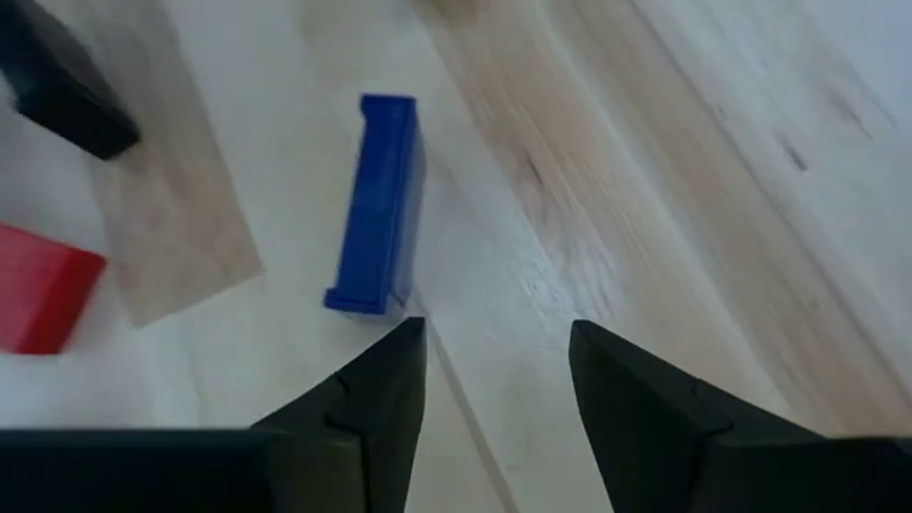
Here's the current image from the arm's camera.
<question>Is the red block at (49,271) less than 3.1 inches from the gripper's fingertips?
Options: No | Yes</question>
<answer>No</answer>
